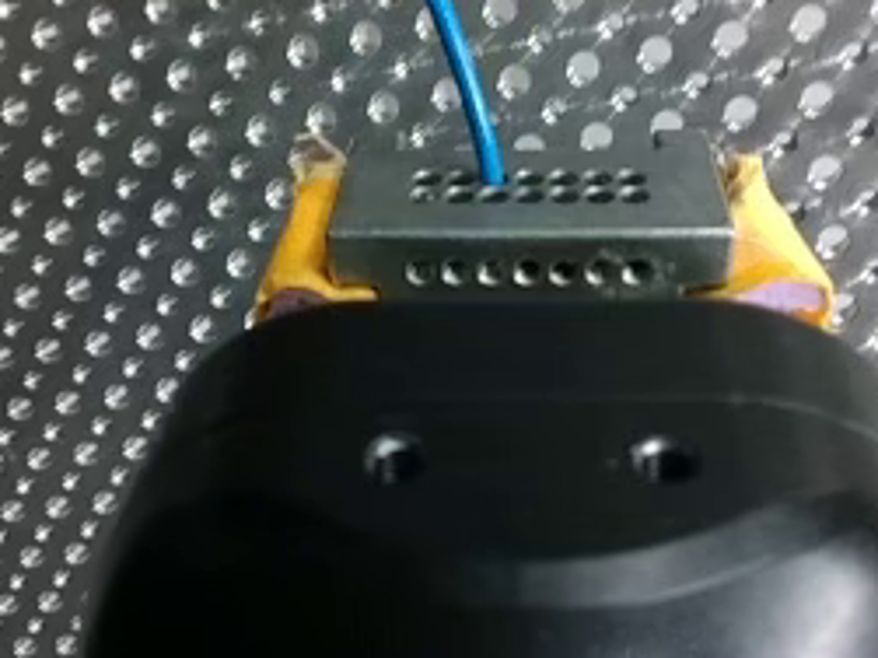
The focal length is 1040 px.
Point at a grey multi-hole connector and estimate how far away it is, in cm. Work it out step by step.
Position in the image: (603, 222)
Edges: (329, 234), (727, 211)
Size in the image = √((727 - 329)² + (234 - 211)²) = 399 px
Actual size ≈ 4.3 cm
Distance = focal length · actual size / size in the image = 1040 · 4.3 / 399 = 11.2 cm
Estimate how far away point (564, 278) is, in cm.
11.6
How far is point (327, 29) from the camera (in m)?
0.303
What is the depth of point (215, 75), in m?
0.315
